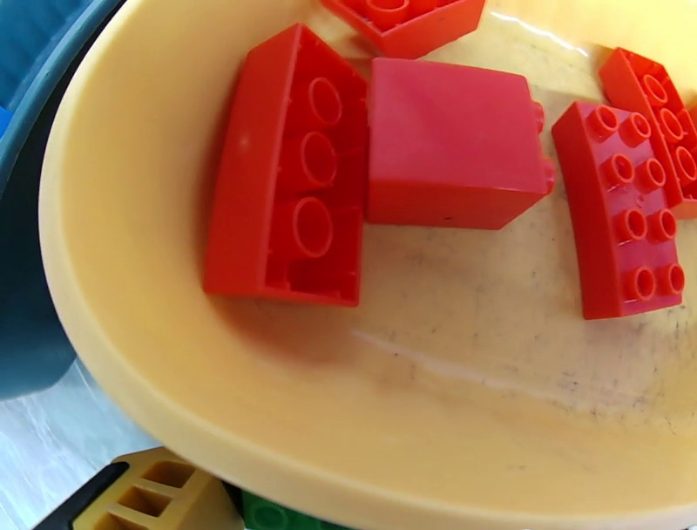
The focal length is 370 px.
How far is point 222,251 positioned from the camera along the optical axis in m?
0.07

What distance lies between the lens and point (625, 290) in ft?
0.25

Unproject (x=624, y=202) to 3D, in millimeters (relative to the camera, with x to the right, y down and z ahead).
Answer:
(74, -18, 80)

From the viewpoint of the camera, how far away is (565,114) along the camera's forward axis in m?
0.09

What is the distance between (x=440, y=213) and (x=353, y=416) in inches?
1.98

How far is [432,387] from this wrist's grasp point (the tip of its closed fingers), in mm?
25

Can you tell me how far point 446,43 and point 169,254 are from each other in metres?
0.11

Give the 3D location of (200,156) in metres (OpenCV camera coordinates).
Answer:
(-0.034, -0.024, 0.073)

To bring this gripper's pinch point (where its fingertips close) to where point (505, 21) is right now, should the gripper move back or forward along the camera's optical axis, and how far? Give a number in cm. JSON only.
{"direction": "forward", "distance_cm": 2.0}

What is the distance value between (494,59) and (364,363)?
110 mm

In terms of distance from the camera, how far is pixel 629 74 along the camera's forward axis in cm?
8.8

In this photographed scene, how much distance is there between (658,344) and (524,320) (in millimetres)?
60

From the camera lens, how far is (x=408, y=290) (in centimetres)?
9.5

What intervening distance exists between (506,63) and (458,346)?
0.325 feet

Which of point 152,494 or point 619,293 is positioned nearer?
point 152,494

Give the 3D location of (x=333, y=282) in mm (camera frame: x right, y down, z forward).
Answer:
(-5, 3, 80)

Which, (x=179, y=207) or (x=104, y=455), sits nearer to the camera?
(x=179, y=207)

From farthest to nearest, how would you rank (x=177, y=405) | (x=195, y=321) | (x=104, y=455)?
(x=104, y=455)
(x=195, y=321)
(x=177, y=405)

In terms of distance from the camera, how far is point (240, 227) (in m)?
0.07

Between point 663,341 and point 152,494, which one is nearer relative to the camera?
point 152,494

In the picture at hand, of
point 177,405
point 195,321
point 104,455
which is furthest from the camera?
point 104,455

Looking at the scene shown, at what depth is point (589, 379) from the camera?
91mm

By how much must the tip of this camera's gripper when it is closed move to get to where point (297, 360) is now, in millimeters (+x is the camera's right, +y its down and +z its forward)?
(-16, -28, -9)

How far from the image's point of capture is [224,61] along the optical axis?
0.231 feet

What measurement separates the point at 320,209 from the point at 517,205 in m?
0.04

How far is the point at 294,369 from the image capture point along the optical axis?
0.246ft

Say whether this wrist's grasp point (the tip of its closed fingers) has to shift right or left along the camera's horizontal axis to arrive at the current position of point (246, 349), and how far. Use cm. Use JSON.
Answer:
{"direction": "left", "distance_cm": 2.3}
